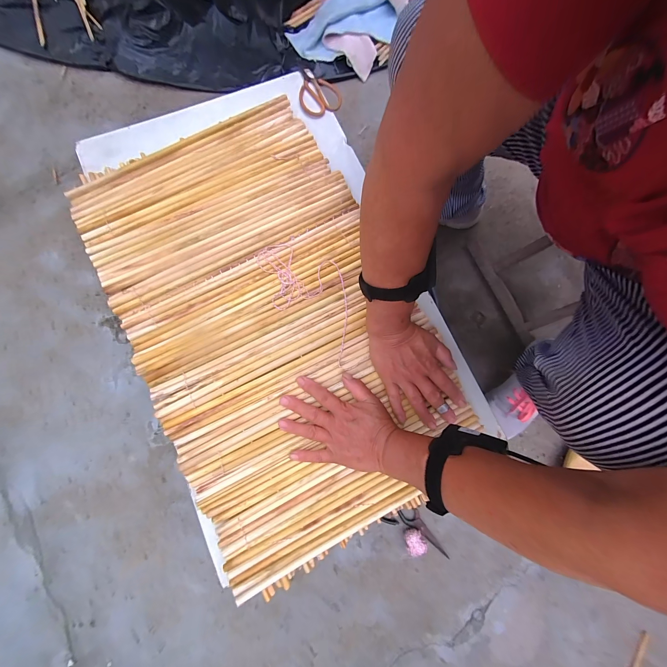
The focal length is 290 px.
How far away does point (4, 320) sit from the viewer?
25.46 inches

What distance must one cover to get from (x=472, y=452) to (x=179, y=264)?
46.4cm

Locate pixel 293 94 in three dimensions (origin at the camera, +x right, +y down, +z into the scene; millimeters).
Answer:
(-77, -454, 544)

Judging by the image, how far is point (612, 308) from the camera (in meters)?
0.272

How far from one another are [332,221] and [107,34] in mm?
988

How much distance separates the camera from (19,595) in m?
0.548

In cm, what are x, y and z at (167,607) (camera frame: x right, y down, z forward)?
(-31.0, 51.2, 53.5)

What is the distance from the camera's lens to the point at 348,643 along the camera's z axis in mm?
526

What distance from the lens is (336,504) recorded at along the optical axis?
1.260 feet

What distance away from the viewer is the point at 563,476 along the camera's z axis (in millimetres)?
216

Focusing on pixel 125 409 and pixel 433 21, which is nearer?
pixel 433 21

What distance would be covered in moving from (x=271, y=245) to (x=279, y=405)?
0.812ft

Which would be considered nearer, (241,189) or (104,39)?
(241,189)

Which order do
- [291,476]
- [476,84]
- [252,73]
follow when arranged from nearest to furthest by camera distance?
[476,84]
[291,476]
[252,73]

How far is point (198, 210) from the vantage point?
46.1cm

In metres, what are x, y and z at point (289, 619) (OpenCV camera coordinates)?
(-0.081, 0.527, 0.528)

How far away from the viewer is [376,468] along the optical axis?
37.3cm

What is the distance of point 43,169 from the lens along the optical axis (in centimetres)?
75.5

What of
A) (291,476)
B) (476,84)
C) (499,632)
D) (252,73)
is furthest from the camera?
(252,73)

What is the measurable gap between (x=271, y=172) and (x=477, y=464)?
509 mm

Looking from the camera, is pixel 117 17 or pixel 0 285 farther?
pixel 117 17

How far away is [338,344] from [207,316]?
20.0 cm

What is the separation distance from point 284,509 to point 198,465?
129 millimetres
